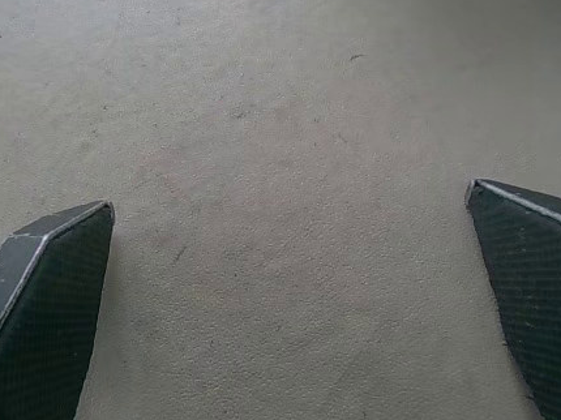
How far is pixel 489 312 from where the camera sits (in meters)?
0.094

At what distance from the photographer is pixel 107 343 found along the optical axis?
0.294ft

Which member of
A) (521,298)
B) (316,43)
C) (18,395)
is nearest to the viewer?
(18,395)

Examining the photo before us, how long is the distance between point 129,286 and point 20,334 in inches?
1.30

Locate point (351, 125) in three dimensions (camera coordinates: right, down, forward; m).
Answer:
(0.015, -0.018, 0.113)

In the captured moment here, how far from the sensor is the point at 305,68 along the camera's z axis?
0.395 ft

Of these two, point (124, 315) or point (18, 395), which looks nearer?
point (18, 395)

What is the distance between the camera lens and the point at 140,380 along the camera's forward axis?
87mm

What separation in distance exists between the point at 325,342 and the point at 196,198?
3.8 cm

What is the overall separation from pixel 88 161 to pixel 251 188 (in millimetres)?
36

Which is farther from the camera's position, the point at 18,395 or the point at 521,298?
the point at 521,298

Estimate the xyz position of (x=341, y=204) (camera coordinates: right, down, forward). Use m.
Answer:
(0.012, -0.001, 0.104)

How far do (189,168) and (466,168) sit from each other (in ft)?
0.188

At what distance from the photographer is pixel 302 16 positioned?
129 mm

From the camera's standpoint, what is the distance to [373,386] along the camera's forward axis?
8.7 cm

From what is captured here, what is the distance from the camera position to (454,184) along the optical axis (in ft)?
0.349

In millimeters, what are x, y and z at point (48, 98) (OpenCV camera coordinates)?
(-54, -26, 116)

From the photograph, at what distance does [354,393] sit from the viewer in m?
0.087

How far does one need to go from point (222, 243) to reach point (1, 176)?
2.01 inches

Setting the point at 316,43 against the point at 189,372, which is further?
the point at 316,43

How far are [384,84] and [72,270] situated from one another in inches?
3.08

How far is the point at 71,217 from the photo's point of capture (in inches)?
3.53

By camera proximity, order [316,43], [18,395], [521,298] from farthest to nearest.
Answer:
[316,43] → [521,298] → [18,395]
